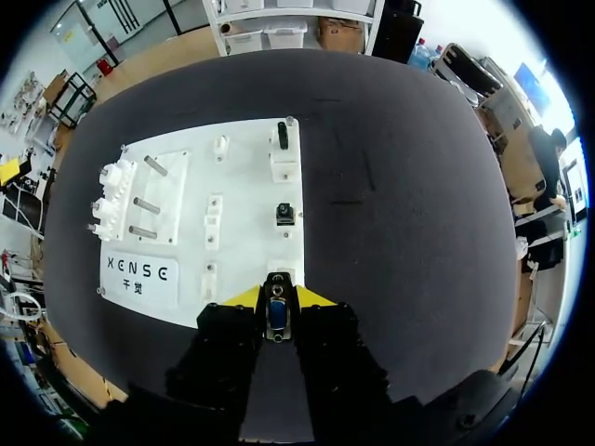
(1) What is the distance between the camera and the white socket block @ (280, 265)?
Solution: 18.9 cm, roughly.
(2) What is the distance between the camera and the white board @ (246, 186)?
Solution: 20.9 cm, roughly.
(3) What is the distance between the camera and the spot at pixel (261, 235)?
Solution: 19.6 cm, roughly.
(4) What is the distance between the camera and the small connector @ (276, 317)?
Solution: 9.6 cm, roughly.
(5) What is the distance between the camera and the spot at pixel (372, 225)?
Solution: 20.2 cm, roughly.
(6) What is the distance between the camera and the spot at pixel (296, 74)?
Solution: 26.6 cm, roughly.
